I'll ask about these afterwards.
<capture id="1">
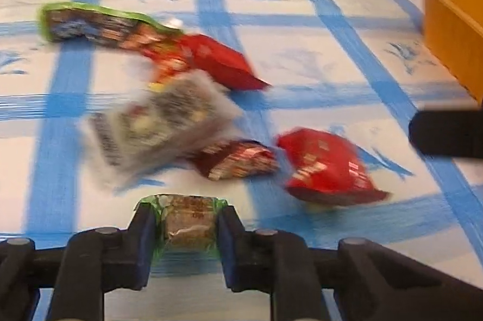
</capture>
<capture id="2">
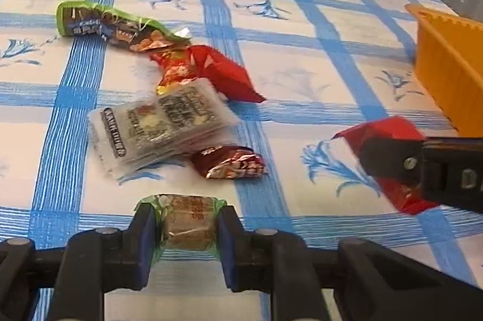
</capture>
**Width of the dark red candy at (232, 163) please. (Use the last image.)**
0.8 in

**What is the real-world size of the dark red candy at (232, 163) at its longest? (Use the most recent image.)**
1.7 in

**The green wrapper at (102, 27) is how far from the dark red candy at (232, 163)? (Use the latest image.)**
6.4 in

